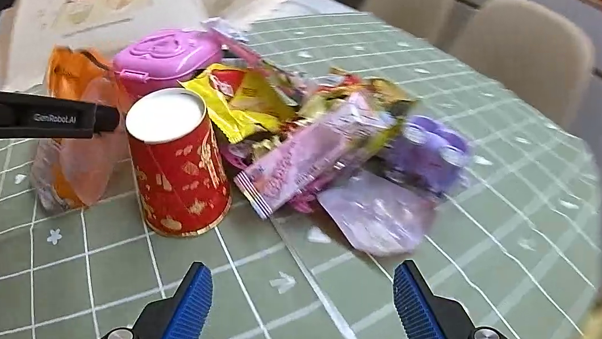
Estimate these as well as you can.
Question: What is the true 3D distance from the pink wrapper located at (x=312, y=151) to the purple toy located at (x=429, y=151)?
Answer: 0.096 m

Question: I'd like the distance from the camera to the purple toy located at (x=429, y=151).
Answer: 0.263 m

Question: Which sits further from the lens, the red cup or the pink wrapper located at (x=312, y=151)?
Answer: The pink wrapper

